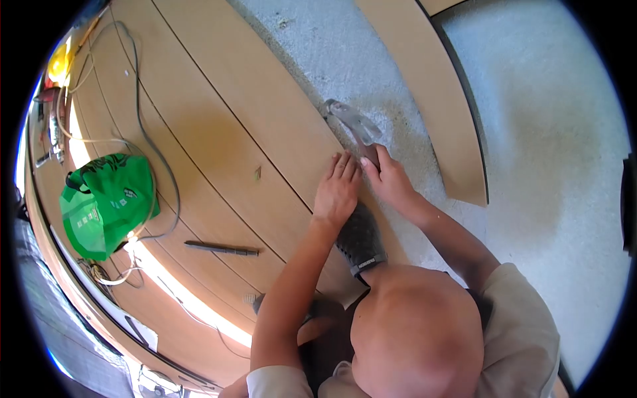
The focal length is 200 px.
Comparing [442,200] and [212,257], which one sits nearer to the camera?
[212,257]

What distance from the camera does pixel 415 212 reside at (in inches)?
14.80

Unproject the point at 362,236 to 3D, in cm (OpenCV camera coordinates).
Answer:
(8.8, 7.7, 48.3)

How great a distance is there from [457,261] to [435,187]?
0.897ft

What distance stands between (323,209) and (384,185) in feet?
0.427

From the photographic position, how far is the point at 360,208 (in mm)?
495

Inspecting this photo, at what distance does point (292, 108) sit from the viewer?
0.401 metres

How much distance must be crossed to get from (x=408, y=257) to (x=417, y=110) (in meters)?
0.465

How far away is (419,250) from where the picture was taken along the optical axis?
64.4 cm

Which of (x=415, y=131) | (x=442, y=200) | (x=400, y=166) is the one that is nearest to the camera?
(x=400, y=166)

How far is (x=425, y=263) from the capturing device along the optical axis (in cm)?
66.8

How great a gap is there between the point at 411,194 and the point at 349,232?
0.180 metres

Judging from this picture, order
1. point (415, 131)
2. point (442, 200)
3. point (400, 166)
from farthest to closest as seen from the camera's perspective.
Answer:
point (442, 200), point (415, 131), point (400, 166)

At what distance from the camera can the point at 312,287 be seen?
0.335 meters

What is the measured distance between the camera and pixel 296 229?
1.694 ft

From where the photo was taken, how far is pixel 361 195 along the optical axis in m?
0.493

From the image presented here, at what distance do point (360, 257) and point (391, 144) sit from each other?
0.294 m

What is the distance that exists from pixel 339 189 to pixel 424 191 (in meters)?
0.299

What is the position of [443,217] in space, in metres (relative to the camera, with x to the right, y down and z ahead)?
(0.242, 0.027, 0.370)

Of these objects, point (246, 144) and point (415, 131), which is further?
point (415, 131)

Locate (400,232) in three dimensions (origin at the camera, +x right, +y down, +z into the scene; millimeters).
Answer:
(229, 86, 596)

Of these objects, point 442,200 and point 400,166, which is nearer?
point 400,166

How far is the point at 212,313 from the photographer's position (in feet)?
1.956
